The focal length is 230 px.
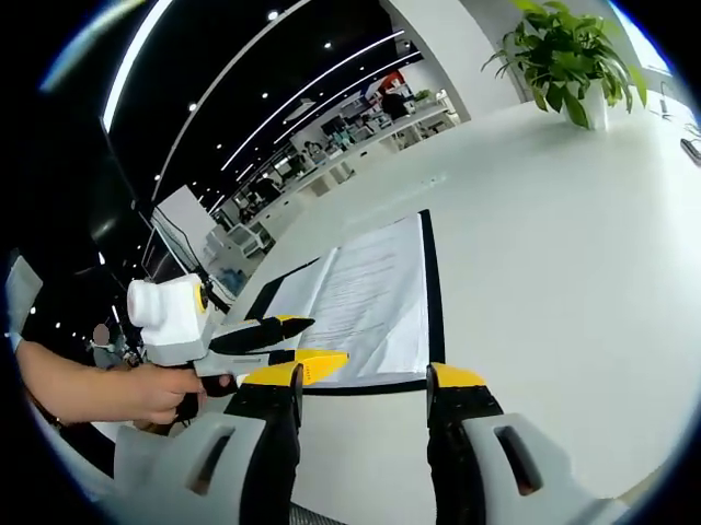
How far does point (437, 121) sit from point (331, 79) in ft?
11.51

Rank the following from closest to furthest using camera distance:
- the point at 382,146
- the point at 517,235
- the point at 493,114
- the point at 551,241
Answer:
the point at 551,241 < the point at 517,235 < the point at 493,114 < the point at 382,146

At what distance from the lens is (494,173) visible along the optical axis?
14.52 inches

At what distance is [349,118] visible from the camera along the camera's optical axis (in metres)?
4.41

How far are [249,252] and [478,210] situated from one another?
3399 mm

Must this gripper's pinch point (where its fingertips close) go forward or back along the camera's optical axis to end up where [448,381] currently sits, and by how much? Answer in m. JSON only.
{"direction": "back", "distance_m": 0.040}

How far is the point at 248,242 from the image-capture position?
10.290 ft

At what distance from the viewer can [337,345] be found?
0.862 ft

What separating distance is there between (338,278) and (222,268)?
13.733 feet

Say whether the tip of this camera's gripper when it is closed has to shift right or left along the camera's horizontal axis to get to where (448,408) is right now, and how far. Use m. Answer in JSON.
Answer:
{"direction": "right", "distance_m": 0.028}

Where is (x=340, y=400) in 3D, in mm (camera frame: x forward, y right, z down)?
(211, -21, 139)

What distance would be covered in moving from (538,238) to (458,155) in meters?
0.44

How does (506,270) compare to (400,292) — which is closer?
(506,270)

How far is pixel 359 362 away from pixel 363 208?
1.584 feet

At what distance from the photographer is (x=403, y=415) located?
16.6 centimetres

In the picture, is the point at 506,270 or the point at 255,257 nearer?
the point at 506,270

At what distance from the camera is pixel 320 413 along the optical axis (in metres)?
0.21

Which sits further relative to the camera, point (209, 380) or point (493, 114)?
point (493, 114)

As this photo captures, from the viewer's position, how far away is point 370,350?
22.6cm

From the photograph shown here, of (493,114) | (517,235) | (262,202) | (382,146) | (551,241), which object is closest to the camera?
(551,241)

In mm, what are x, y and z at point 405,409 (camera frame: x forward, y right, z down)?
(169, 39, 122)

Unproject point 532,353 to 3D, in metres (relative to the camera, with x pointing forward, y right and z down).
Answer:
(0.136, 0.137, 0.069)

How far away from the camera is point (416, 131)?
147.96 inches

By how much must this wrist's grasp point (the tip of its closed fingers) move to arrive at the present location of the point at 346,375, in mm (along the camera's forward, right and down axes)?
(93, -18, 49)

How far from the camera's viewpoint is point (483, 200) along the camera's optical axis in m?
0.33

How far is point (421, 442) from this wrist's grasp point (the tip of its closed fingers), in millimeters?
88

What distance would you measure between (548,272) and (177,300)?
0.34 meters
